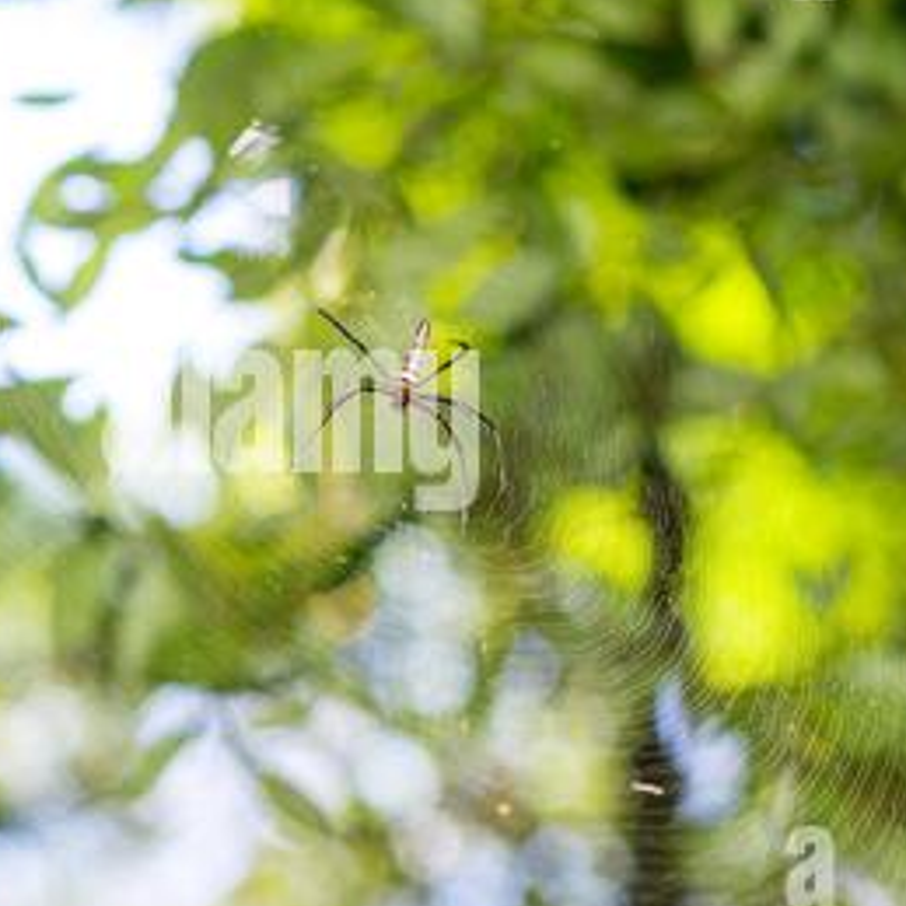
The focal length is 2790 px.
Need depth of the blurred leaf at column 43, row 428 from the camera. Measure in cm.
142.6 cm.

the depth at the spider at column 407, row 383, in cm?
143.2 cm.

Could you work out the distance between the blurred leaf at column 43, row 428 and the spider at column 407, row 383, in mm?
188 mm.

